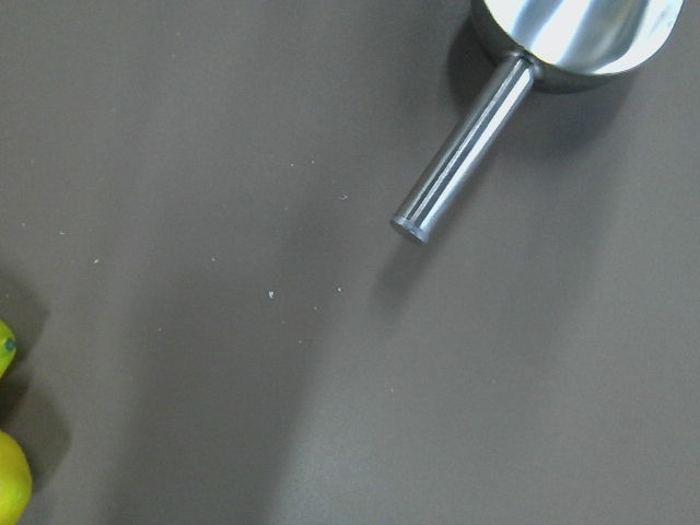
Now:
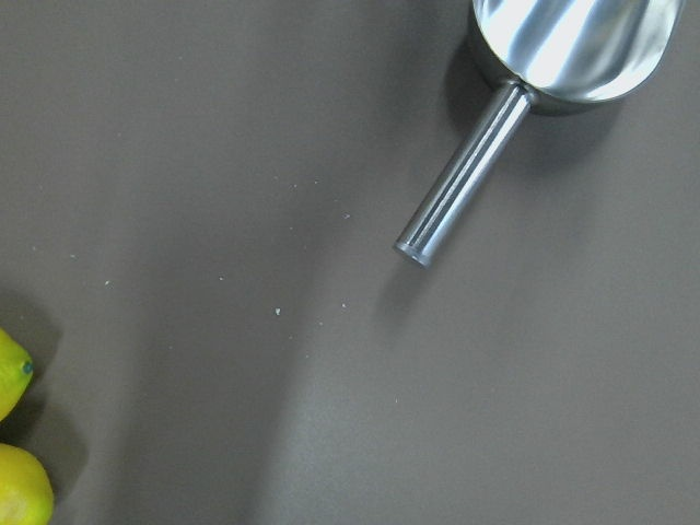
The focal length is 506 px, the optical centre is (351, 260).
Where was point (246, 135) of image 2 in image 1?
[243, 112]
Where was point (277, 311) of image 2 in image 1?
[270, 294]
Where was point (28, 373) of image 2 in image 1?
[11, 350]
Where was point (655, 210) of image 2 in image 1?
[665, 196]
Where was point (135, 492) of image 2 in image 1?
[118, 481]
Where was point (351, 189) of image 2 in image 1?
[349, 169]
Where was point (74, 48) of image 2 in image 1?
[71, 22]
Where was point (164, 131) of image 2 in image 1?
[159, 107]
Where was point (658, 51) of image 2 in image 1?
[668, 27]
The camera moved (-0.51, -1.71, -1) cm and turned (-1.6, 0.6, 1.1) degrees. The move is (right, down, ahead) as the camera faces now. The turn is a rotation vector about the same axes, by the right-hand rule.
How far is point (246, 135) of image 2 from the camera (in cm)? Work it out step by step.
In image 1: (243, 112)
Lens distortion: small
With the camera's turn undone = (243, 112) rotated by (1.6, -0.6, -1.1) degrees = (234, 98)
Parallax in y = 98 - 135 = -37 px
Pixels from centre = 98 - 260 = -162 px
Depth = (focal length * move down - pixels from centre * move ahead) / parallax = (506 * (-1.71) - (-162) * (-1)) / (-37) = (-865.26 - 162) / (-37) = -1027.26 / (-37) = 27.8 cm
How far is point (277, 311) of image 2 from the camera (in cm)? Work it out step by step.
In image 1: (270, 294)
Lens distortion: small
With the camera's turn undone = (270, 294) rotated by (1.6, -0.6, -1.1) degrees = (265, 281)
Parallax in y = 281 - 311 = -30 px
Pixels from centre = 281 - 260 = 21 px
Depth = (focal length * move down - pixels from centre * move ahead) / parallax = (506 * (-1.71) - 21 * (-1)) / (-30) = (-865.26 - (-21)) / (-30) = -844.26 / (-30) = 28.1 cm
